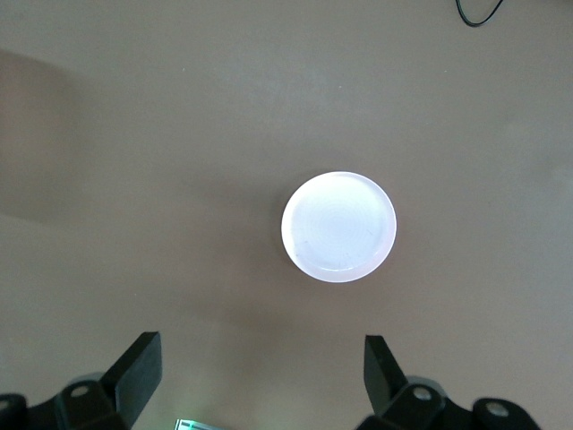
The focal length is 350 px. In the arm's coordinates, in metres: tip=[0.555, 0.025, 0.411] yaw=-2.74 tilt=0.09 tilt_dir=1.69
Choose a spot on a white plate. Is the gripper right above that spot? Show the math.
White plate: pixel (338, 219)
Where the gripper would land: (285, 202)
Error right in the image ~ 0.088 m
Error up in the image ~ -0.026 m
Image right, in the arm's axes = (cos(yaw), sin(yaw)) = (cos(-2.74), sin(-2.74)) = (-0.920, -0.391)
Image up, in the arm's axes = (-sin(yaw), cos(yaw)) = (0.391, -0.920)
Move = error right * image right + error up * image up = 0.088 * (-0.920, -0.391) + (-0.026) * (0.391, -0.920) = (-0.091, -0.010) m
New position = tip + move = (0.555, 0.025) + (-0.091, -0.010) = (0.464, 0.015) m
Distance to move = sqrt((-0.091)**2 + (-0.010)**2) = 0.092 m
Lined up (within 0.02 m)? 0.092 >= 0.02, so no
